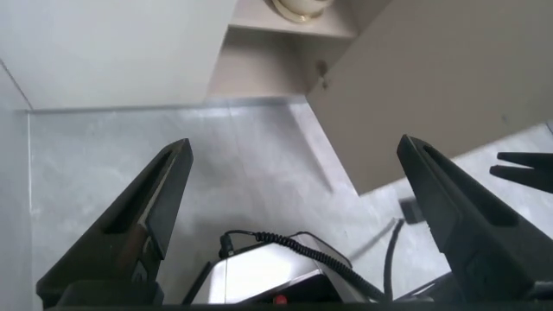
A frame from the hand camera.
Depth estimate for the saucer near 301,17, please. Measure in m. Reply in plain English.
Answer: The saucer near 301,17 lies at roughly 0.674 m from the camera.
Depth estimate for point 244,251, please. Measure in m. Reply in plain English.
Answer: Point 244,251 lies at roughly 0.596 m from the camera.
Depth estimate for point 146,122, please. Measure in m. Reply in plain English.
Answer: Point 146,122 lies at roughly 0.857 m from the camera.
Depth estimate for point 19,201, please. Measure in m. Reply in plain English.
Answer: Point 19,201 lies at roughly 0.621 m from the camera.
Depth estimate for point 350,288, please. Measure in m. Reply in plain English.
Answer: Point 350,288 lies at roughly 0.638 m from the camera.
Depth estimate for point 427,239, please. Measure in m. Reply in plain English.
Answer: Point 427,239 lies at roughly 1.147 m from the camera.
